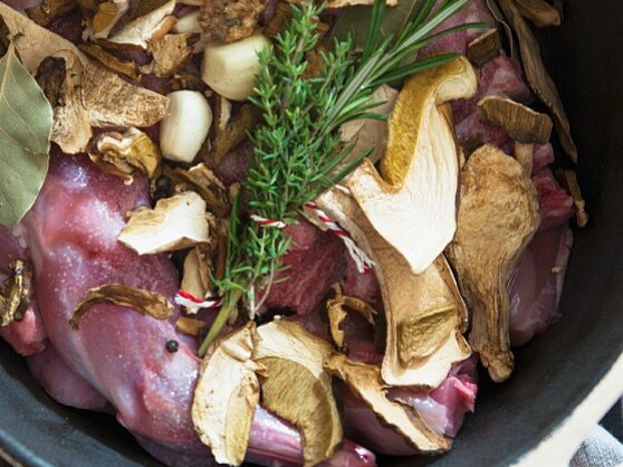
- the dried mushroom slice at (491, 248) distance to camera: 23.2in.
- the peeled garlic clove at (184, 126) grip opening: 0.6in.
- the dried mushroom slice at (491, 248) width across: 1.0in.
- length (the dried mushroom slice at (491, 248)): 3.1in.
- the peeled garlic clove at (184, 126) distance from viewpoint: 22.8in.
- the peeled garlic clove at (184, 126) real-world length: 0.9in.
